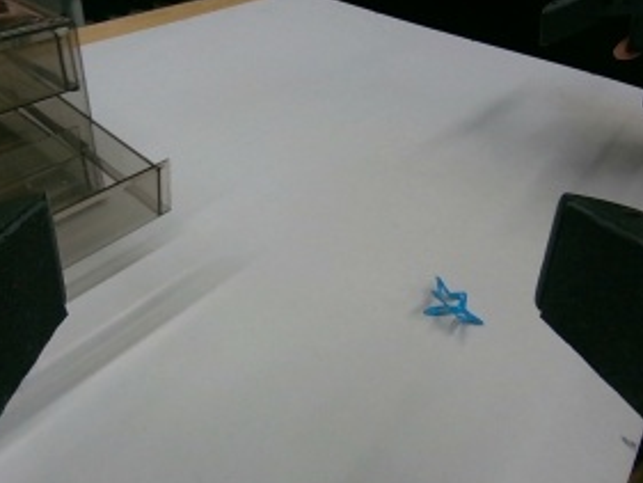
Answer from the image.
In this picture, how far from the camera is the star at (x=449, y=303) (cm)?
Approximately 26.3cm
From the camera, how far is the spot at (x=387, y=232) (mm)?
Approximately 302mm
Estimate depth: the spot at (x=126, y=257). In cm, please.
Approximately 25.8cm
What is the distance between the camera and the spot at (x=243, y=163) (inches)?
Approximately 13.4in
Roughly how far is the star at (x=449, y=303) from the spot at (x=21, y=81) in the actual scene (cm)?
Approximately 23.4cm
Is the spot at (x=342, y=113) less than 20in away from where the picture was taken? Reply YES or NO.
YES
